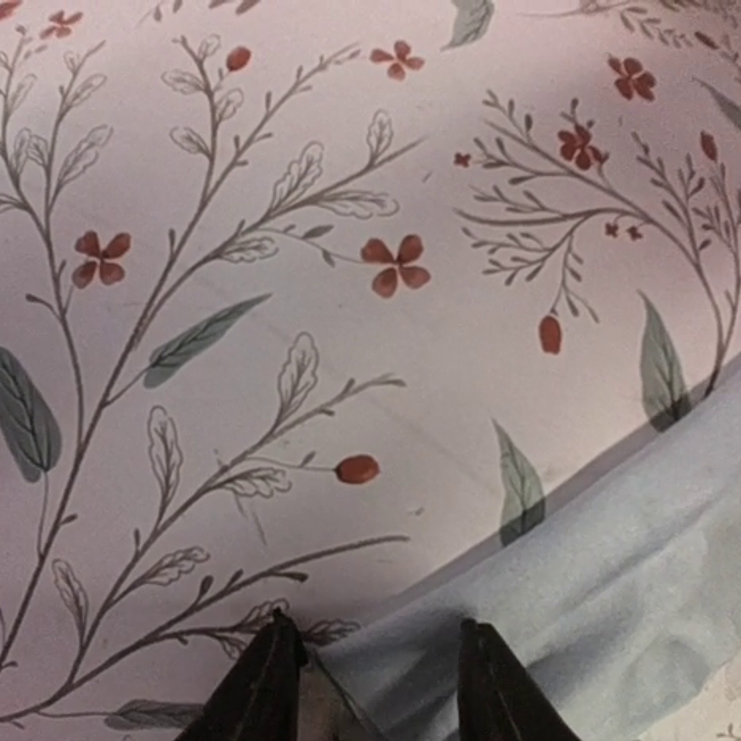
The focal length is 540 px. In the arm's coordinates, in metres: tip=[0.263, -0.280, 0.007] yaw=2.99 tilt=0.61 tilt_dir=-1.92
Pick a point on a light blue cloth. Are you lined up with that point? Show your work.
Light blue cloth: pixel (643, 583)
Where the gripper would land if it went straight down: (375, 640)
Error right in the picture ≈ 0.060 m
Error up in the picture ≈ 0.006 m
Picture right, in the arm's axes = (cos(yaw), sin(yaw)) = (cos(2.99), sin(2.99)) = (-0.989, 0.151)
Picture up, in the arm's axes = (-sin(yaw), cos(yaw)) = (-0.151, -0.989)
Move = error right * picture right + error up * picture up = 0.060 * (-0.989, 0.151) + 0.006 * (-0.151, -0.989) = (-0.060, 0.003) m
Target = tip + move = (0.263, -0.280) + (-0.060, 0.003) = (0.203, -0.277) m
Distance to move = sqrt((-0.060)^2 + 0.003^2) = 0.060 m
Lined up (within 0.02 m)? 0.060 >= 0.02, so no
